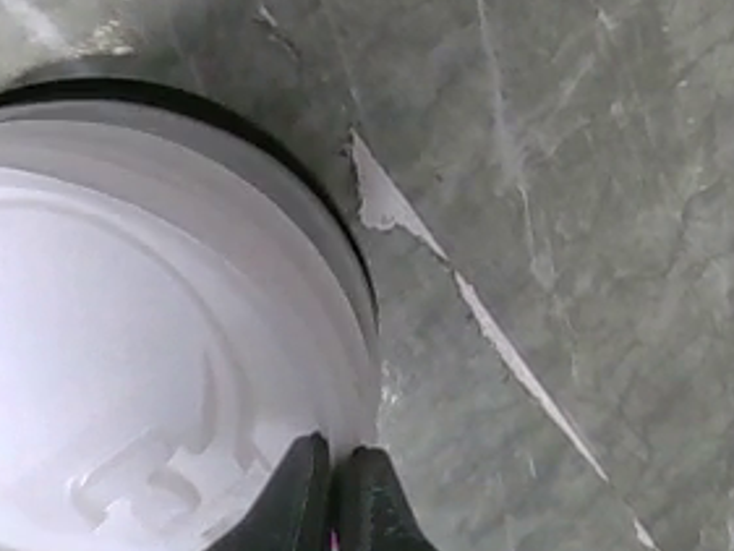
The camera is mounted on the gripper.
Query: Which of these is closer to the viewer: the spot at [272, 270] or the spot at [333, 61]? Reply in plain English.
Result: The spot at [272, 270] is closest.
Query: The spot at [56, 22] is further than the spot at [218, 325] by how much? A rough figure will do. Reply in plain English.
Result: 49 mm behind.
Query: distance from camera to the spot at [61, 95]? A rough figure will do. Reply in plain English.
Result: Around 198 mm.
